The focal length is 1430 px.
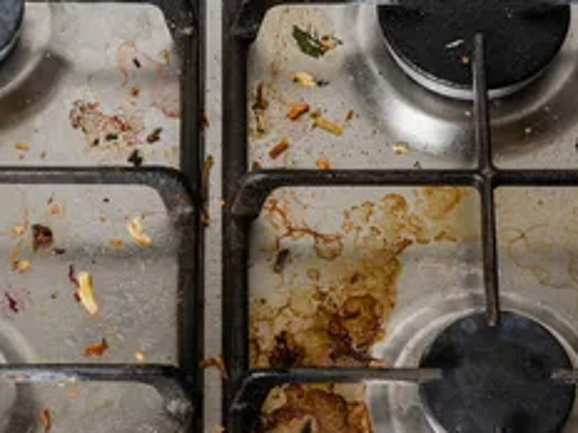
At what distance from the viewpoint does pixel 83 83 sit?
0.91m

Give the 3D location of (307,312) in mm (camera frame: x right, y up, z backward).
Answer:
(11, -57, -851)

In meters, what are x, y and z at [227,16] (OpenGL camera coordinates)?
(-0.04, 0.13, -0.91)

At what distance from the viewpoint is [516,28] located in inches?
35.0

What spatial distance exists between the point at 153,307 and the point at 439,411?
0.60 feet

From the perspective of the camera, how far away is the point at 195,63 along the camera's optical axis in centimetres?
89

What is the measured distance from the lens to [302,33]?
0.93 meters

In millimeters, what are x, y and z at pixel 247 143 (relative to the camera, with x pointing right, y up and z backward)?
(-26, 45, -885)

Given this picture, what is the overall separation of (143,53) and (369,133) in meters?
0.15

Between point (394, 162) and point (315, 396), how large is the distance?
6.3 inches

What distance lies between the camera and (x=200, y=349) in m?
0.82

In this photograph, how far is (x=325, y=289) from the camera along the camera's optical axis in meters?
0.86

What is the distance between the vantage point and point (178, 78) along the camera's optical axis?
0.90 meters

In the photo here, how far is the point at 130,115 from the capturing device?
0.90 m

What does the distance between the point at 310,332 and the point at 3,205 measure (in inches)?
8.0

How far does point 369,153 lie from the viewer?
2.93 feet

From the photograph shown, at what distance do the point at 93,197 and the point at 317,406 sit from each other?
19 cm

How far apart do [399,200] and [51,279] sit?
0.22m
